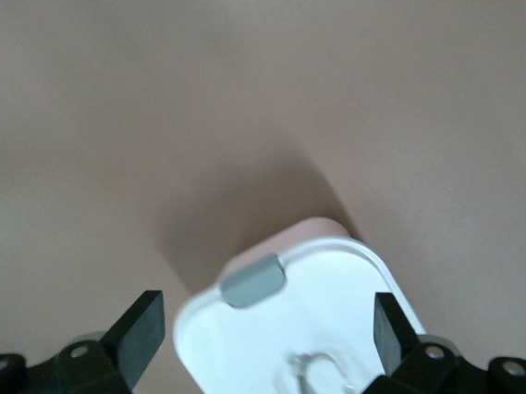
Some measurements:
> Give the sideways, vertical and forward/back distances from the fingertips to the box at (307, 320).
right: 2.6 cm, down: 9.7 cm and forward: 18.2 cm
